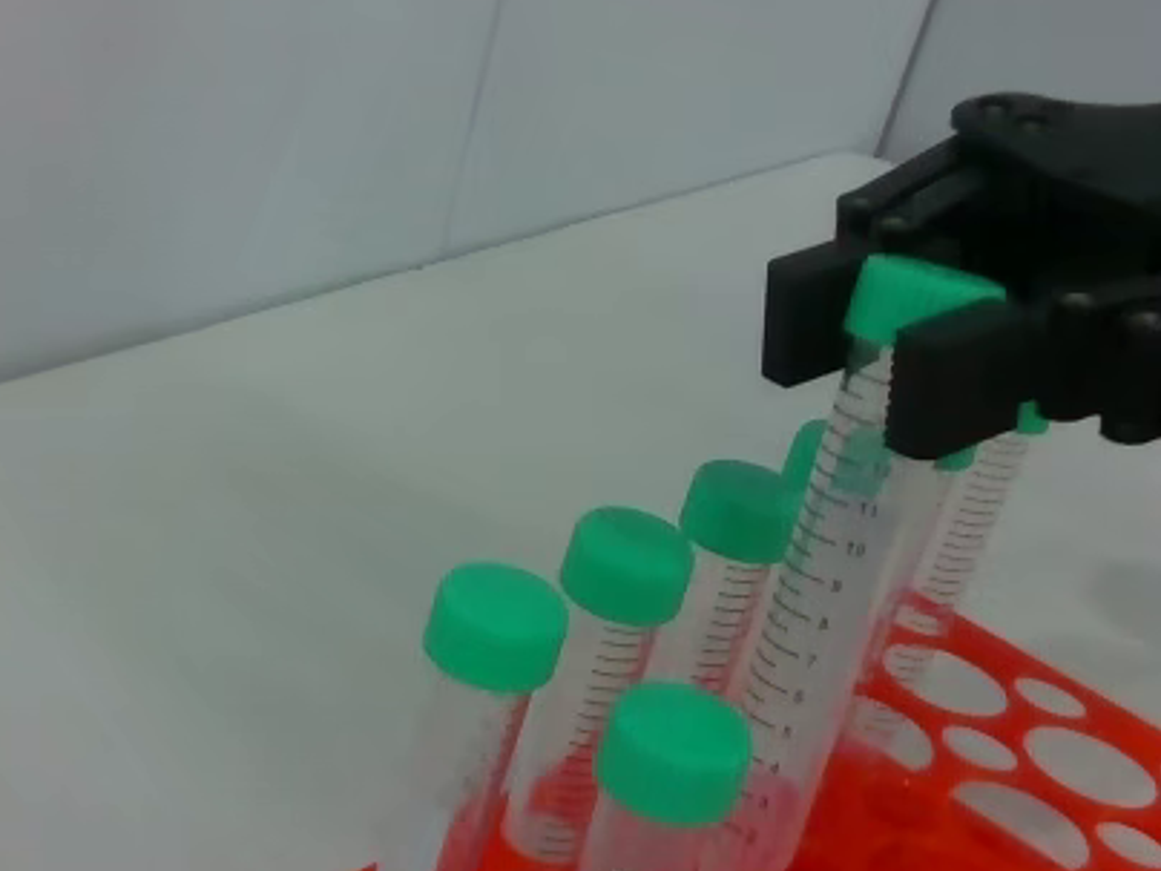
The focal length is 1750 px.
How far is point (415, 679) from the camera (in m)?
0.444
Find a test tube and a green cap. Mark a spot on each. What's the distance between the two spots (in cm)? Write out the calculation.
Test tube: pixel (495, 633), depth: about 25.4 cm
Green cap: pixel (679, 748), depth: about 23.7 cm
Offset across the image: about 2.8 cm
Depth offset = 25.4 - 23.7 = 1.7 cm
Straight-line distance = sqrt(offset across the image^2 + depth offset^2) = sqrt(2.8^2 + 1.7^2) = 3.3 cm
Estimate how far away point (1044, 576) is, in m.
0.572
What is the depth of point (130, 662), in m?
0.424
